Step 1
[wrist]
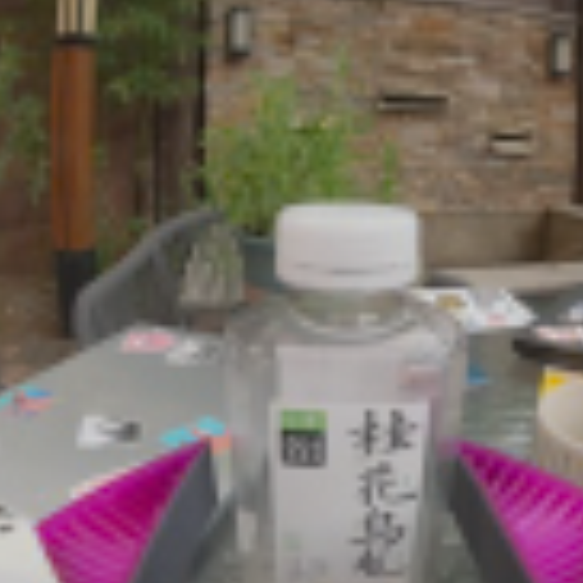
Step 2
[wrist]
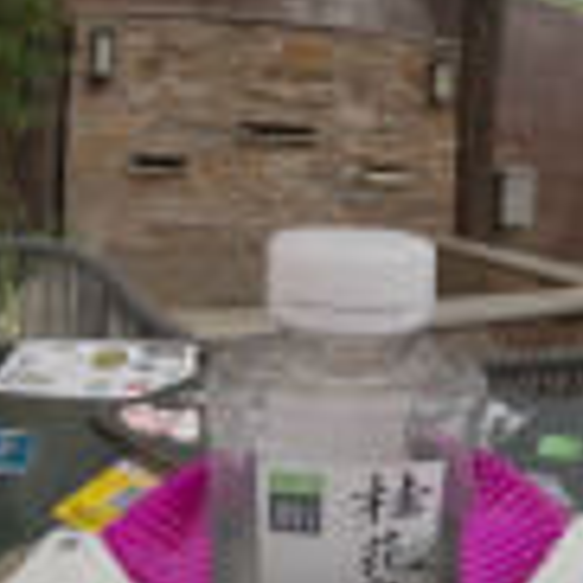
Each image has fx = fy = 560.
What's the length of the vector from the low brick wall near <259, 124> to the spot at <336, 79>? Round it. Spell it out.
Sixty-one centimetres
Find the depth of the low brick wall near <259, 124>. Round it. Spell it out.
Three hundred forty-eight centimetres
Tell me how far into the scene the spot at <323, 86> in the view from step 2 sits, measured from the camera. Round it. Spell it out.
Three hundred fifty-three centimetres
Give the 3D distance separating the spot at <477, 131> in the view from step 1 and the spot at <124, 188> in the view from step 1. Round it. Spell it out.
Two hundred thirty-seven centimetres
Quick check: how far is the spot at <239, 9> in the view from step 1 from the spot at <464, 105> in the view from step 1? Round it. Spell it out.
One hundred sixty-four centimetres
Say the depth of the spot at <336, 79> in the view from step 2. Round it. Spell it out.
Three hundred fifty-four centimetres
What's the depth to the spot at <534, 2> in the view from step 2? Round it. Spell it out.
Three hundred seventy-four centimetres
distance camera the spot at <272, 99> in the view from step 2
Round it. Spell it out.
Three hundred forty-six centimetres
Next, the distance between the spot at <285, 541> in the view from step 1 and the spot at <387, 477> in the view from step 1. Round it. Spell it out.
Four centimetres
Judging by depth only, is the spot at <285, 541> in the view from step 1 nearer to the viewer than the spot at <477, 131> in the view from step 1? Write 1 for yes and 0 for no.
1
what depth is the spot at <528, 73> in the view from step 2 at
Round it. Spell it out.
Three hundred eighty-five centimetres
